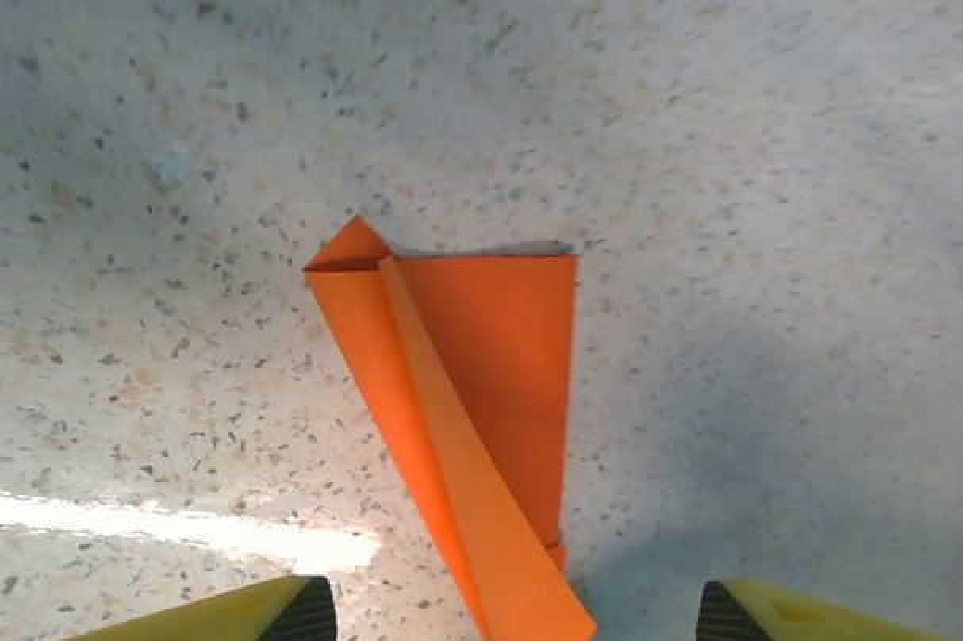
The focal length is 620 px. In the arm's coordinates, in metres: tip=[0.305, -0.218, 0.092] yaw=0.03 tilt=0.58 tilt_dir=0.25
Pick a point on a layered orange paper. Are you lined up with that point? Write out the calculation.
Layered orange paper: at (452, 341)
Spot straight below the gripper: (343, 419)
Error right in the image ≈ 0.031 m
Error up in the image ≈ 0.016 m
Image right, in the arm's axes = (cos(yaw), sin(yaw)) = (cos(0.03), sin(0.03)) = (1.000, 0.030)
Image up, in the arm's axes = (-sin(yaw), cos(yaw)) = (-0.030, 1.000)
Move = error right × image right + error up × image up = 0.031 × (1.000, 0.030) + 0.016 × (-0.030, 1.000) = (0.031, 0.017) m
Target = tip + move = (0.305, -0.218) + (0.031, 0.017) = (0.336, -0.201) m
Distance to move = √(0.031² + 0.017²) = 0.035 m
Lined up (within 0.02 m)? 0.035 ≥ 0.02, so no
